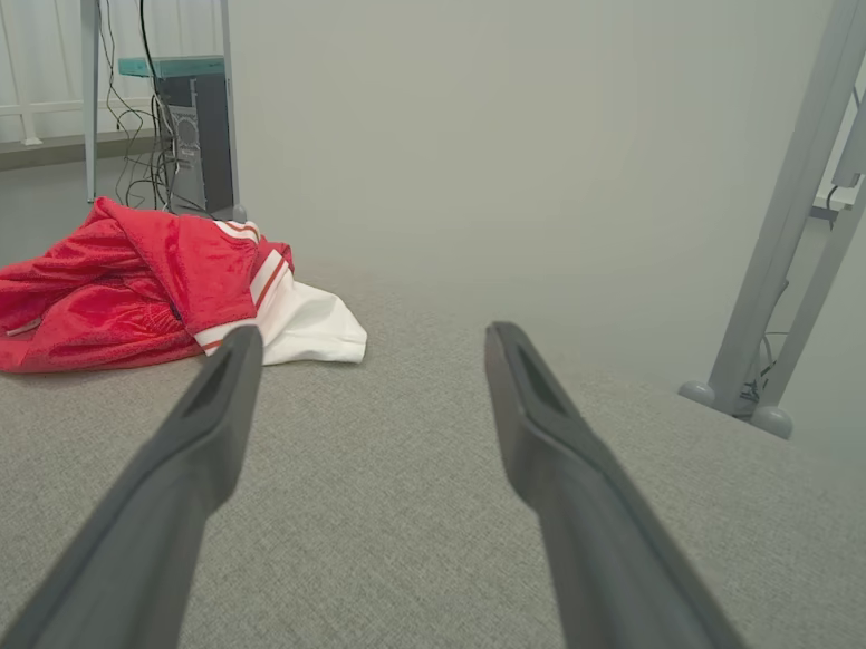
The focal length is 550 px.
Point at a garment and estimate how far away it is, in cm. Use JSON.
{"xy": [135, 296], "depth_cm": 40.8}
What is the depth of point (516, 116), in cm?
71.1
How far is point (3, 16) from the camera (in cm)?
238.2
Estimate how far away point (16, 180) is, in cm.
257.4
